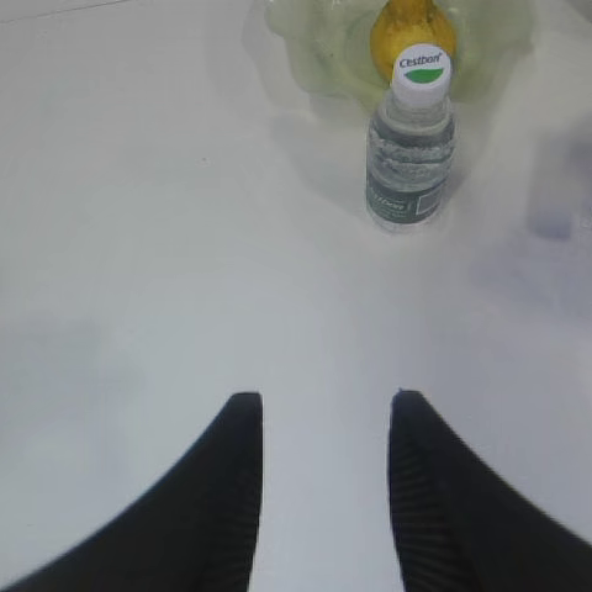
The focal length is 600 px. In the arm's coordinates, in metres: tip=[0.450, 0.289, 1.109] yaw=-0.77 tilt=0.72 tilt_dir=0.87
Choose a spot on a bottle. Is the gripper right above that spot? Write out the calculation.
Bottle: pixel (413, 123)
Where the gripper would land: (344, 481)
Gap right in the image ≈ 0.043 m
Gap up in the image ≈ 0.197 m
Image right, in the arm's axes = (cos(yaw), sin(yaw)) = (cos(-0.77), sin(-0.77)) = (0.718, -0.696)
Image up, in the arm's axes = (-sin(yaw), cos(yaw)) = (0.696, 0.718)
Move = gap right × image right + gap up × image up = 0.043 × (0.718, -0.696) + 0.197 × (0.696, 0.718) = (0.168, 0.112) m
New position = tip + move = (0.450, 0.289) + (0.168, 0.112) = (0.618, 0.401) m
Length of the move = √(0.168² + 0.112²) = 0.202 m
Lined up (within 0.02 m)? 0.202 ≥ 0.02, so no
